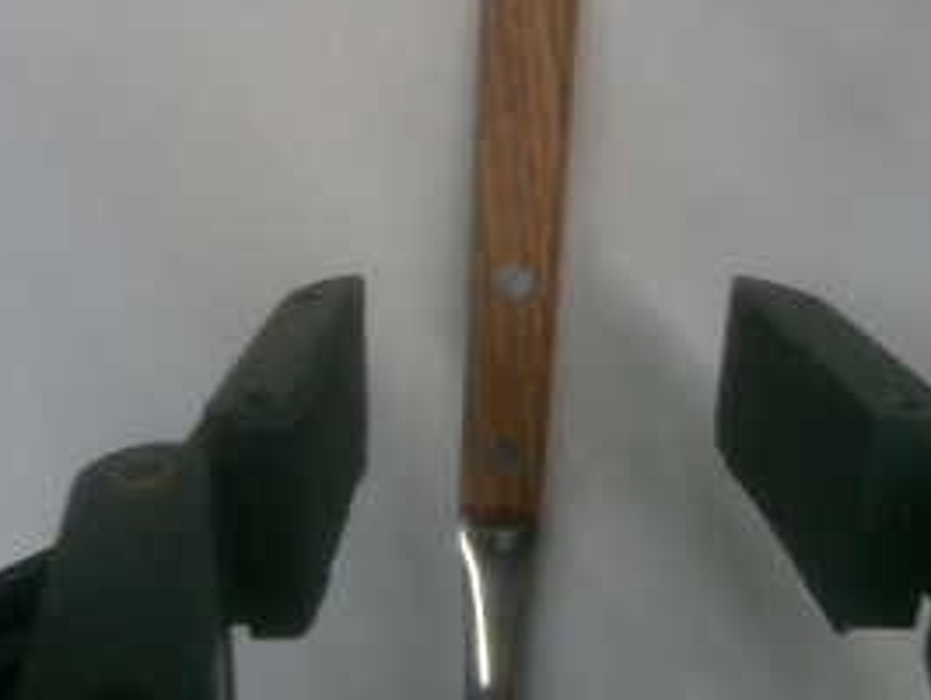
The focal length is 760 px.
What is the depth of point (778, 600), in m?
0.126
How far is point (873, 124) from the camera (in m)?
0.128
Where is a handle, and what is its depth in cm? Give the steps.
Location: (523, 211)
Opposite edges: (473, 219), (561, 225)
Apparent size = √((561 - 473)² + (225 - 219)²) = 88 px
Physical size ≈ 1.4 cm
Depth = focal length × physical size / apparent size = 760 × 1.4 / 88 = 12.1 cm
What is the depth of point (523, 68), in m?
0.124
